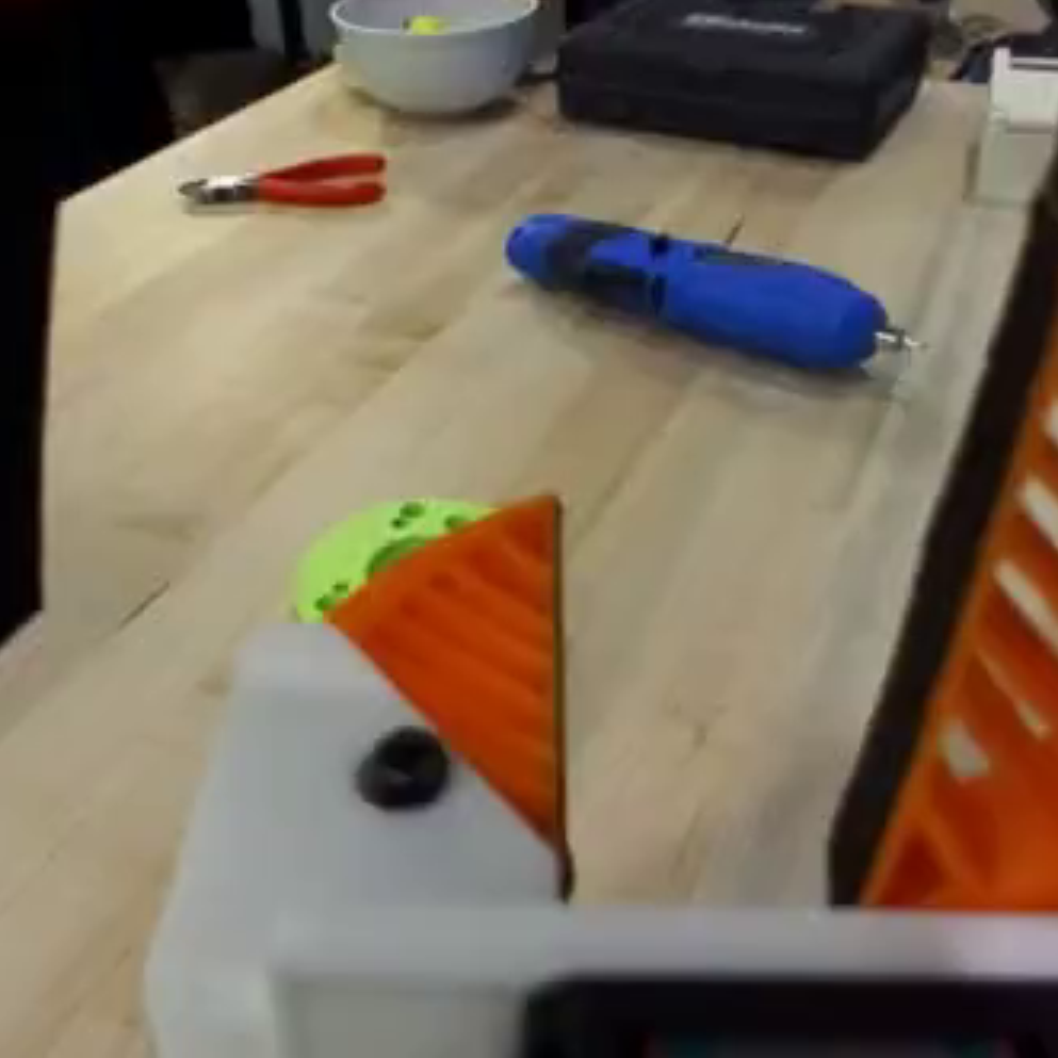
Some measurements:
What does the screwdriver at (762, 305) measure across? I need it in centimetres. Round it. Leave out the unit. 4
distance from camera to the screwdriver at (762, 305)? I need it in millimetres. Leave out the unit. 542
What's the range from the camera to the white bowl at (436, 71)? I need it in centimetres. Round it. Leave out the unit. 82
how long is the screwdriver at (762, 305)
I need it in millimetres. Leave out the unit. 216
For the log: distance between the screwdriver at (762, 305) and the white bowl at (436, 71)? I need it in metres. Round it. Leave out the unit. 0.39
